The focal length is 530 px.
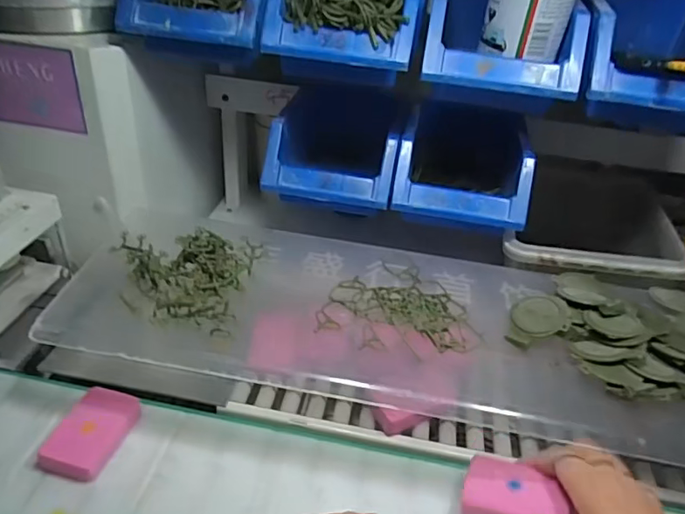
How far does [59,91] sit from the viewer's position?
1.599 feet

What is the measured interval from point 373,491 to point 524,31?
0.373m

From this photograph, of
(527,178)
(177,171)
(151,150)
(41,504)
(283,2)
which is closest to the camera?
(41,504)

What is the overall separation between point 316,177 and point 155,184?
19.7cm

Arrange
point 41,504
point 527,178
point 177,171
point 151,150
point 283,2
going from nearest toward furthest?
point 41,504
point 283,2
point 527,178
point 151,150
point 177,171

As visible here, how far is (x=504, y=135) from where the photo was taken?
1.810 ft

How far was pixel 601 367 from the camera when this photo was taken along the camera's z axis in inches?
15.06

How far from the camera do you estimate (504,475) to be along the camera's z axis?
0.384 meters

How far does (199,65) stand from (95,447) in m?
0.427

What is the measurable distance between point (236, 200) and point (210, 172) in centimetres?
5.9

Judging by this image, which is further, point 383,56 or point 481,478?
point 383,56

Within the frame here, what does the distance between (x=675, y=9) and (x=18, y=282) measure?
0.705 meters

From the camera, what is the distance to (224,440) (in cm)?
42.8

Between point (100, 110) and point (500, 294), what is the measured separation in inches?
15.78

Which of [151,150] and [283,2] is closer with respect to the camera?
[283,2]

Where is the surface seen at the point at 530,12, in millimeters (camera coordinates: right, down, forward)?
(144, -187, 406)

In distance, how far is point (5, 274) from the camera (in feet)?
1.742

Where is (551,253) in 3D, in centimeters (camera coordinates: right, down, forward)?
(19.0, -0.3, 48.2)

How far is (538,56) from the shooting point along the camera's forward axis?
42.6 centimetres

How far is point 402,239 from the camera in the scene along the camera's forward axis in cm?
76.9

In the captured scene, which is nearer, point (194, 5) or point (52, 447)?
point (52, 447)

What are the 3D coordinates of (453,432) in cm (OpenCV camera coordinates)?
(9.7, 15.3, 46.4)

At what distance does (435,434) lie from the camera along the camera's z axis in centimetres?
46.5
